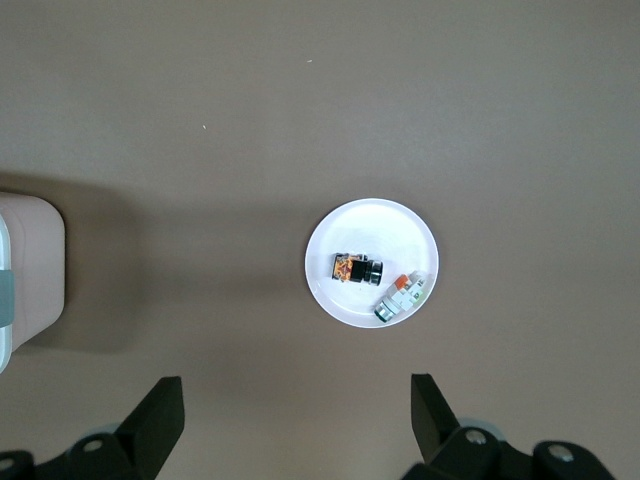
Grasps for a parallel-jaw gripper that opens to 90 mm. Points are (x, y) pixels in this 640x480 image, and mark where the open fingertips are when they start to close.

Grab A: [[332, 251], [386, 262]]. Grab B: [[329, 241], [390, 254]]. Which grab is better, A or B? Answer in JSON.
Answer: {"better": "A", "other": "slips"}

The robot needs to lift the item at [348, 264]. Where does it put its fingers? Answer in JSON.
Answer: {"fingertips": [[353, 285], [360, 247]]}

